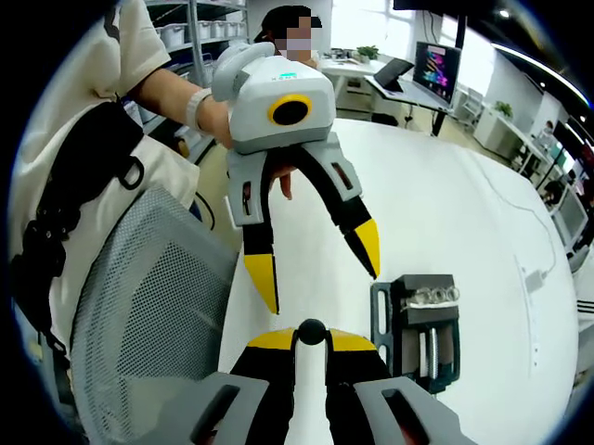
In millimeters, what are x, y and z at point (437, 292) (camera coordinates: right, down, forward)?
(152, 67, 187)

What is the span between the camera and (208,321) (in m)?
0.232

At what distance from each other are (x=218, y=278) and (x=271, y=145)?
0.205 meters

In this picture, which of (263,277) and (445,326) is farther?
(445,326)

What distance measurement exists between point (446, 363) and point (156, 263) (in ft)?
1.207

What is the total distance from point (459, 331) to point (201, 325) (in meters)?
0.369

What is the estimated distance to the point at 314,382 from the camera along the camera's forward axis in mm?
181

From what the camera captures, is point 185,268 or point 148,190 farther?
point 185,268

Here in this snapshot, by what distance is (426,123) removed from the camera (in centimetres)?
210.0

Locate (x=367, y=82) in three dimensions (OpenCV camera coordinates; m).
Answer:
(0.251, -0.646, 0.617)

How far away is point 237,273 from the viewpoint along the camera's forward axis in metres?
0.258

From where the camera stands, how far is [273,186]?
0.350 m

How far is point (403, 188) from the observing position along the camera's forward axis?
1.151 feet

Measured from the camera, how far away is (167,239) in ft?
0.621

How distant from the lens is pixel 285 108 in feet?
0.332

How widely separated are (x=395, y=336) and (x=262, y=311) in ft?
0.548

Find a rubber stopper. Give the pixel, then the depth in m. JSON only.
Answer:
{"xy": [310, 328], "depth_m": 0.119}

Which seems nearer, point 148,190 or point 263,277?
point 263,277
